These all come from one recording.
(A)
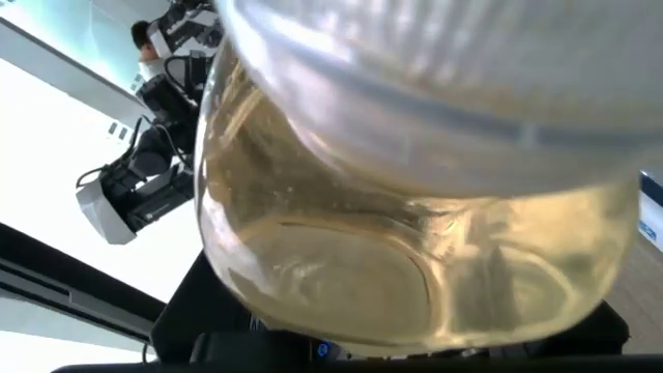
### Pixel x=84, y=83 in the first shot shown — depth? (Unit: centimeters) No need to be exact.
289

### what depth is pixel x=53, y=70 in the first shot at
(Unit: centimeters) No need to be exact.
274

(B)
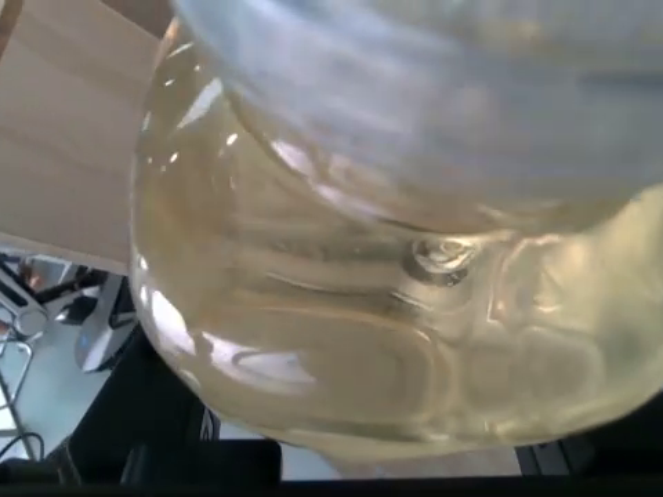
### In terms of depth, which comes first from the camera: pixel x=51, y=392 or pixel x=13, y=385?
pixel x=51, y=392

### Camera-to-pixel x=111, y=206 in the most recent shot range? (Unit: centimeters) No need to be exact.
67

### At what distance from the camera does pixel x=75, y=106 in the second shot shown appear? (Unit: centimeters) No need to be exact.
61

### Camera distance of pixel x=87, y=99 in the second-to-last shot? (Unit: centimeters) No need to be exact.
289

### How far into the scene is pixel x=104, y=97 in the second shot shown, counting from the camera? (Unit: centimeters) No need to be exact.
63

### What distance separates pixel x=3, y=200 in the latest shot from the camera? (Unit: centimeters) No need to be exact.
58

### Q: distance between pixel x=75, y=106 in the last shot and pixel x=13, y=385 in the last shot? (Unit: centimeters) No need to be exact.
275

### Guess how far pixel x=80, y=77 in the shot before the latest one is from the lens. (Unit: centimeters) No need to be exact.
288

